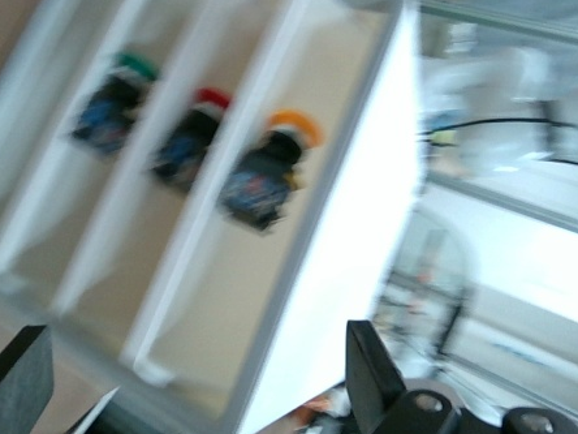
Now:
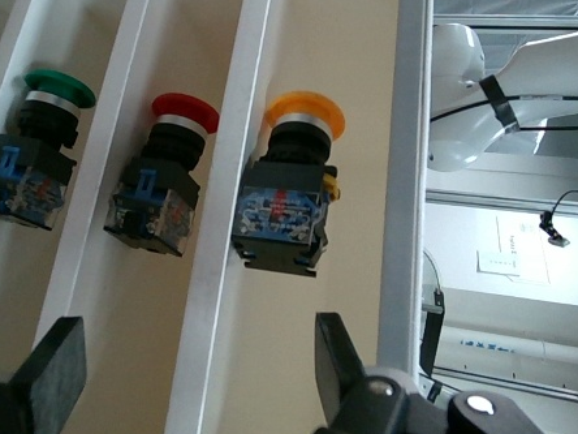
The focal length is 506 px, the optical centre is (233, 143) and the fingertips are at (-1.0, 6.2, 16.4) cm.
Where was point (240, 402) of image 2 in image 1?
[200, 309]
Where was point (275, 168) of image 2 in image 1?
[263, 159]
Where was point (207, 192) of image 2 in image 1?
[207, 166]
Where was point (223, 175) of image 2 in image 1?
[223, 157]
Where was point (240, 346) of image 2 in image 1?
[210, 268]
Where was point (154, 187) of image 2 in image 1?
[189, 150]
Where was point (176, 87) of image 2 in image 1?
[219, 82]
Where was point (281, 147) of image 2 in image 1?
[272, 146]
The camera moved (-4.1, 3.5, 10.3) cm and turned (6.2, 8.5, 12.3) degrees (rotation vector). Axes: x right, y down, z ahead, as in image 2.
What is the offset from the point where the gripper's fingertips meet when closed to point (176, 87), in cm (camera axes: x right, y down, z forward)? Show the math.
Match in image 1: (219, 82)
Lens distortion: small
Corrected for the turn = (219, 82) rotated by (-6.2, -8.5, -12.3) degrees = (137, 149)
Disparity in y = 149 - 87 = 62 px
Pixels from centre = 149 - 143 = 6 px
Depth = (focal length * move down - pixels from centre * move ahead) / disparity = (506 * 3.5 - 6 * 10.3) / 62 = (1771 - 61.8) / 62 = 1709.2 / 62 = 27.6 cm
Right of the camera = (x - centre x) * depth / focal length = (176 - 233) * 27.6 / 506 = -3.1 cm
Down from the camera = (y - centre y) * depth / focal length = (87 - 143) * 27.6 / 506 = -3.1 cm
Offset = (right, down, depth) - fingertips = (-3.1, -3.1, 27.6) - (-1.0, 6.2, 16.4) = (-2.1, -9.3, 11.2) cm
Between the fingers? no
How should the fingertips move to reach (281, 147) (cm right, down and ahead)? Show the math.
Match in image 1: (272, 146)
Lens distortion: small
Corrected for the turn = (272, 146) rotated by (-6.2, -8.5, -12.3) degrees = (203, 200)
Disparity in x = 203 - 281 = -78 px
Pixels from centre = 203 - 233 = -30 px
Depth = (focal length * move right - pixels from centre * move ahead) / disparity = (506 * (-4.1) - (-30) * 10.3) / (-78) = (-2074.6 - (-309)) / (-78) = -1765.6 / (-78) = 22.6 cm
Right of the camera = (x - centre x) * depth / focal length = (281 - 233) * 22.6 / 506 = 2.1 cm
Down from the camera = (y - centre y) * depth / focal length = (147 - 143) * 22.6 / 506 = 0.2 cm
Offset = (right, down, depth) - fingertips = (2.1, 0.2, 22.6) - (-1.0, 6.2, 16.4) = (3.1, -6.0, 6.2) cm
Between the fingers? no
